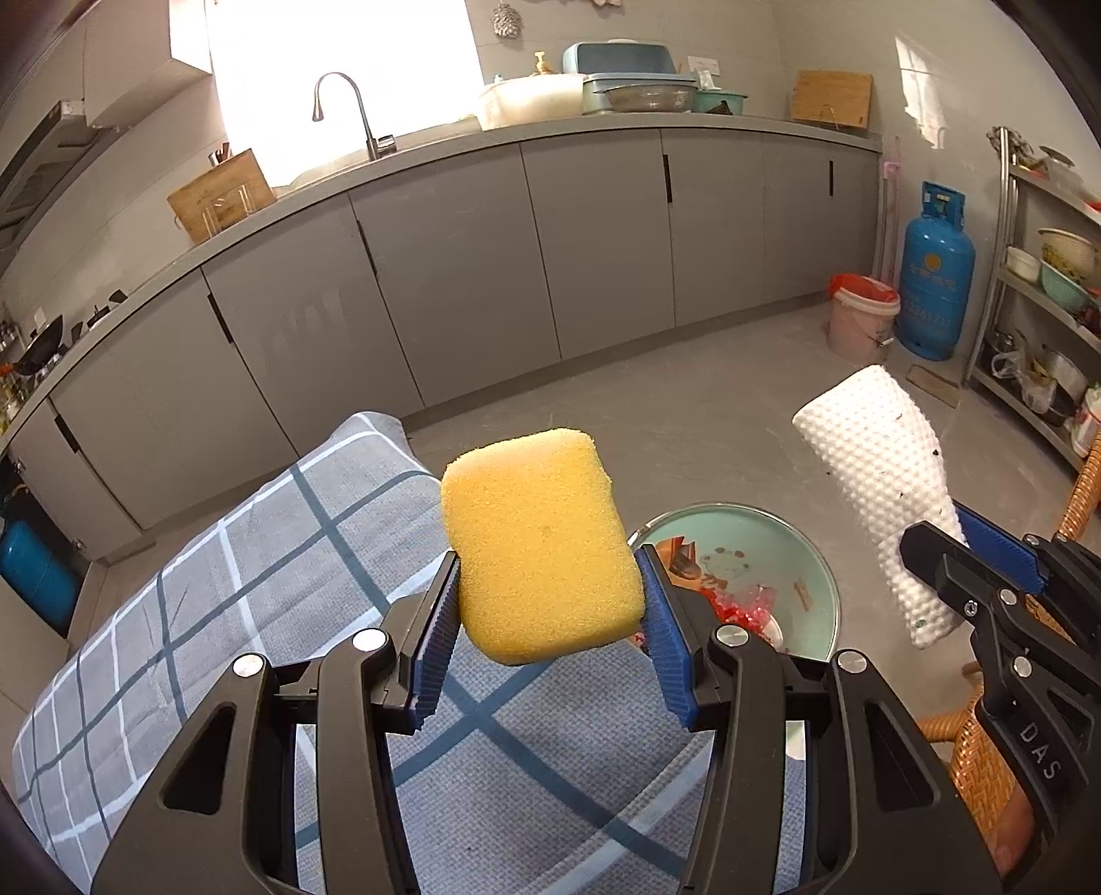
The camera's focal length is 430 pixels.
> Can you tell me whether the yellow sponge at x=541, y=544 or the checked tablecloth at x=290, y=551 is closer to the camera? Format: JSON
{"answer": "yellow sponge"}
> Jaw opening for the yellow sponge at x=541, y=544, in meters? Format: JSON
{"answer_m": 0.045}
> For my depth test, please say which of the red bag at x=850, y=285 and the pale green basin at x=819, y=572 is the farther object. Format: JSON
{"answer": "red bag"}
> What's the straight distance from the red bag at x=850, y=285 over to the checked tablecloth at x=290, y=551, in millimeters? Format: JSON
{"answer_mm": 1579}
